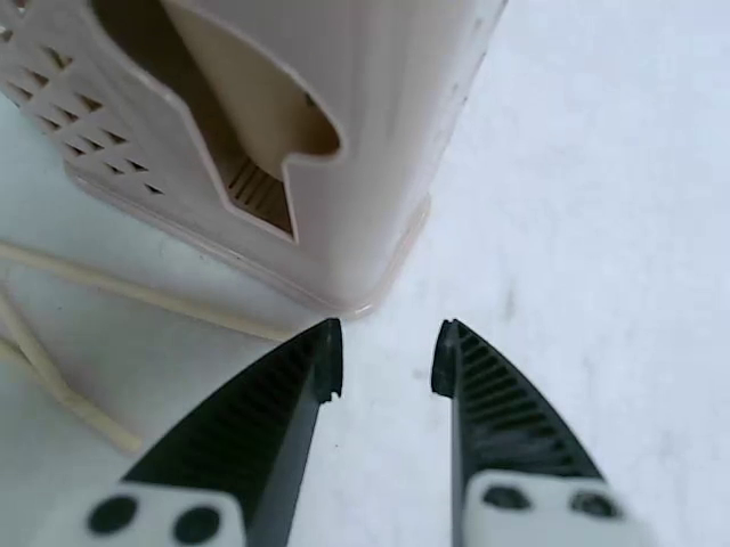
Point (371, 157) lies at roughly 10 centimetres from the camera.
Checking point (205, 54) against point (545, 225), the one with less depth is point (205, 54).
In camera coordinates, point (115, 424) has a depth of 19 centimetres.
The depth of point (7, 104) is 23 centimetres.
The photo places point (485, 166) at a depth of 24 centimetres.
